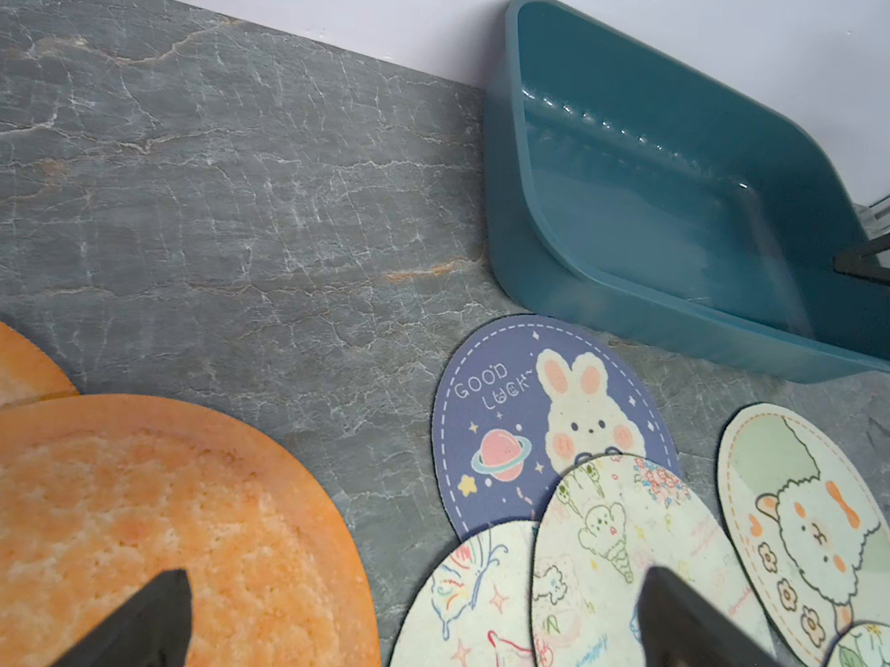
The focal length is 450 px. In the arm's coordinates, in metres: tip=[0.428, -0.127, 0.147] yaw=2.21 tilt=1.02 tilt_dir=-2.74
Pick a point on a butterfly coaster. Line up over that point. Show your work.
Butterfly coaster: pixel (458, 641)
Spot straight below the gripper: (301, 602)
Offset right in the image ≈ 0.077 m
Offset up in the image ≈ -0.016 m
Image right, in the arm's axes = (cos(yaw), sin(yaw)) = (cos(2.21), sin(2.21)) = (-0.597, 0.803)
Image up, in the arm's axes = (-sin(yaw), cos(yaw)) = (-0.803, -0.597)
Move = offset right × image right + offset up × image up = 0.077 × (-0.597, 0.803) + (-0.016) × (-0.803, -0.597) = (-0.033, 0.071) m
Goal = tip + move = (0.428, -0.127) + (-0.033, 0.071) = (0.395, -0.056) m
Distance to move = √((-0.033)² + 0.071²) = 0.078 m
Lined up before the move (within 0.02 m)? 0.078 ≥ 0.02, so no
